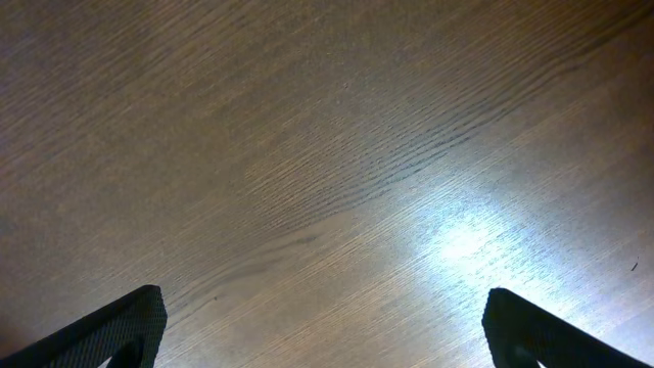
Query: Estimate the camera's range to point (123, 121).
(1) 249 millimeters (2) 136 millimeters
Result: (1)
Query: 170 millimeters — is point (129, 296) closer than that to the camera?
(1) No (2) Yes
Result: (2)
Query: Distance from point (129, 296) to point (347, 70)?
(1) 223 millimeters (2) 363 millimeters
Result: (1)
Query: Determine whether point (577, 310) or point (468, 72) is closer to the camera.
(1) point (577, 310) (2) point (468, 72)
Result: (2)
